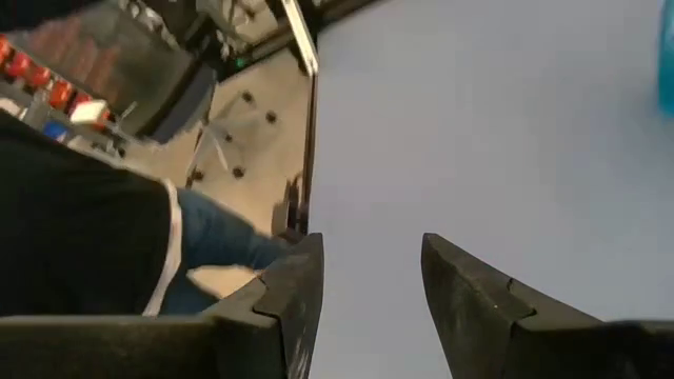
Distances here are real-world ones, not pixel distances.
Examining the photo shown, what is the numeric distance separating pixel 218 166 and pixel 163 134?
1.780 ft

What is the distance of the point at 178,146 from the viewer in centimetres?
244.0

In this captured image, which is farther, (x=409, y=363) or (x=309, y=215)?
(x=309, y=215)

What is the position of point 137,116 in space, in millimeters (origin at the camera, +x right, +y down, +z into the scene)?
(-950, -349, 1566)

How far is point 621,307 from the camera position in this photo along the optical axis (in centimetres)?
27.0

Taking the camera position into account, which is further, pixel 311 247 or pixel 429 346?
pixel 429 346

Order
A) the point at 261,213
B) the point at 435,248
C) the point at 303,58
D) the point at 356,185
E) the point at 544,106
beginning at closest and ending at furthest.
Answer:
1. the point at 435,248
2. the point at 544,106
3. the point at 356,185
4. the point at 303,58
5. the point at 261,213

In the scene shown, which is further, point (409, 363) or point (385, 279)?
point (385, 279)

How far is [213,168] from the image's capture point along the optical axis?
209.0 cm

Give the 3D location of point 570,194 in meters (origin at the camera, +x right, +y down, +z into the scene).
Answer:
(0.220, 0.003, 0.324)

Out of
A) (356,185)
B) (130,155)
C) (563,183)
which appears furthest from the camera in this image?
(130,155)

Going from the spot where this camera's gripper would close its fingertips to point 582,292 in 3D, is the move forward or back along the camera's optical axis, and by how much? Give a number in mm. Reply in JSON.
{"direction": "forward", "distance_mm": 178}

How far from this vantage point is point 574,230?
0.31 metres

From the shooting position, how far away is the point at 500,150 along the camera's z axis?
0.38 meters

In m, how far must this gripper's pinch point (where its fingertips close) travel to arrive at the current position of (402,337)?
0.28

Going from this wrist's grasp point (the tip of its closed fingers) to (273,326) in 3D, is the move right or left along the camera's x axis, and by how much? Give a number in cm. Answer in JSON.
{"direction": "left", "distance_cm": 2.2}

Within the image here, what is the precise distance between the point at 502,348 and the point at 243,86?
97.74 inches

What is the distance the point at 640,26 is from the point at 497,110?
0.16 m

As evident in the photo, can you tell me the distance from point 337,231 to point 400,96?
21.5 cm

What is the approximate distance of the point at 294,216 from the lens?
0.45 metres

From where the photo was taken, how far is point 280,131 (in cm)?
189.9

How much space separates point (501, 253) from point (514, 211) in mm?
46

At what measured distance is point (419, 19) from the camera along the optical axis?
539mm

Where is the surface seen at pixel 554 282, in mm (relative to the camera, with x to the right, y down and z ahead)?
(190, 82, 300)

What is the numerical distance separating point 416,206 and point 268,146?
1.59 metres

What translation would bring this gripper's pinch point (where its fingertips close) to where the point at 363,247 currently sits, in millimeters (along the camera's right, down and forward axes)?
(17, 51, 307)

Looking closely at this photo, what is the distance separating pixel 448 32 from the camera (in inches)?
19.53
